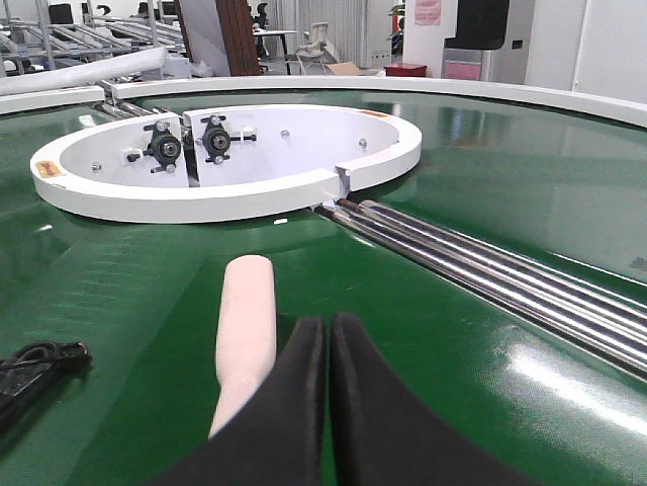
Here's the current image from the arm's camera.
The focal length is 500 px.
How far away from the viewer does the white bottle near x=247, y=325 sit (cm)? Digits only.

32.1

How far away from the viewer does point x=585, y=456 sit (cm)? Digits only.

29.6

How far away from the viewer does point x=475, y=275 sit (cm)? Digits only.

49.2

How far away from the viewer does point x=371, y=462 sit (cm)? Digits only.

6.3

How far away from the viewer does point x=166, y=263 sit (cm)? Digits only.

52.5

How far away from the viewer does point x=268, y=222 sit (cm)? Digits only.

62.2

